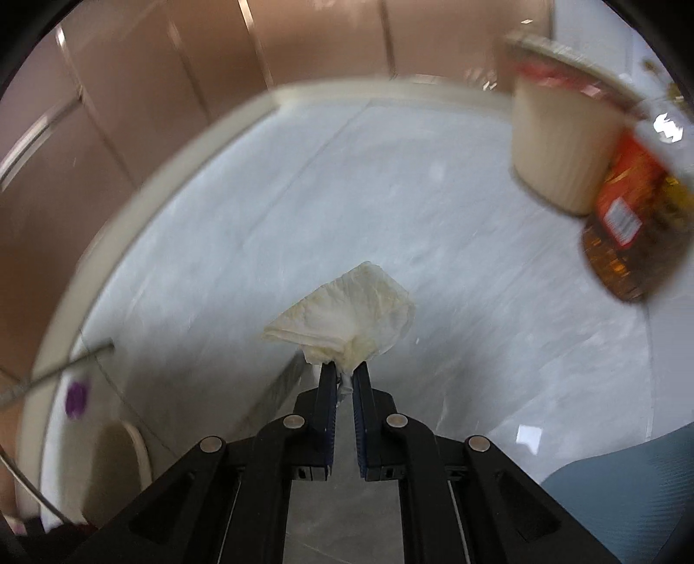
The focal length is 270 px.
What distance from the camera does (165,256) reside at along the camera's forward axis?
42.5 centimetres

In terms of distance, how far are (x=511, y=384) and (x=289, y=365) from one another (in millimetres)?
231

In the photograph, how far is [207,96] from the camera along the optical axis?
0.52 m

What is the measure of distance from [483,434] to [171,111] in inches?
34.53

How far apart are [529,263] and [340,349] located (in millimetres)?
298

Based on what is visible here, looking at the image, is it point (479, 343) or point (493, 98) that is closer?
point (479, 343)

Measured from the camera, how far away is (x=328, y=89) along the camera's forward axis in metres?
0.68

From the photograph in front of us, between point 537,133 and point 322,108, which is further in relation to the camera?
point 322,108

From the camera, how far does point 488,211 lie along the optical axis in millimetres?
335

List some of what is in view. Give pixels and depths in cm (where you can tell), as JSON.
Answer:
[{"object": "grey floor", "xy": [456, 260], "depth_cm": 30.2}, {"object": "oil bottle", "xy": [633, 234]}, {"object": "cream bin", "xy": [560, 148]}, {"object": "crumpled tissue", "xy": [347, 310], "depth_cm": 13.1}]

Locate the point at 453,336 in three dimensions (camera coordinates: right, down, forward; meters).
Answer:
(0.114, 0.038, 0.256)

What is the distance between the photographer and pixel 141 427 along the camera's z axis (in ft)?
0.84

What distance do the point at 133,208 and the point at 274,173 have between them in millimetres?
385

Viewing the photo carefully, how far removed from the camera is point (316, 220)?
0.38 m

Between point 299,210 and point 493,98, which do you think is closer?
point 299,210

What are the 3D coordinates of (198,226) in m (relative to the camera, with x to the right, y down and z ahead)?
(-0.278, -0.143, 0.445)

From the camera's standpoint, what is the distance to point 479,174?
38.1 cm

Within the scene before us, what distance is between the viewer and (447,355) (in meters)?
0.25
